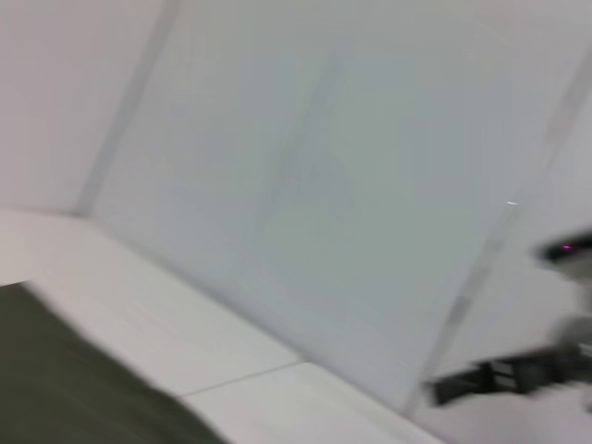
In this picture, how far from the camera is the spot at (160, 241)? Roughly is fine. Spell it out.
One hundred five centimetres.

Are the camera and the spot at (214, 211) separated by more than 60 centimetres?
Yes.

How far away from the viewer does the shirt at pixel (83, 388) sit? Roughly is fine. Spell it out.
Fifty-three centimetres.

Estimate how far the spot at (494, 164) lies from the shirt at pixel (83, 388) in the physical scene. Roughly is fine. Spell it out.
Sixty-one centimetres.

